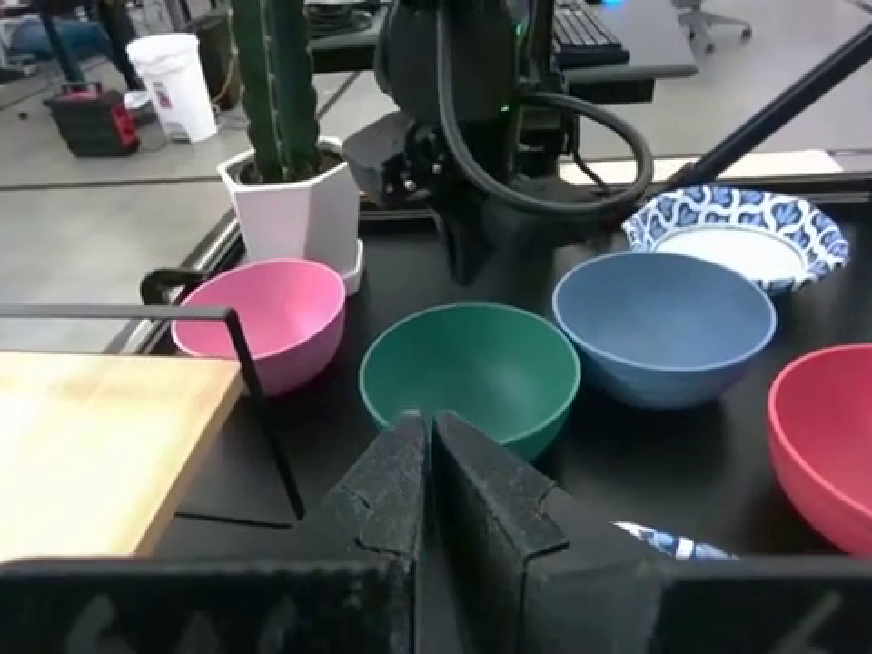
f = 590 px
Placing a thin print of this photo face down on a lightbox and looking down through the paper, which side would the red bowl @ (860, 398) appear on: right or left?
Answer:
left
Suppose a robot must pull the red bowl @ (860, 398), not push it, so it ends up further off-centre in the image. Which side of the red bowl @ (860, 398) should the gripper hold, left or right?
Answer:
right
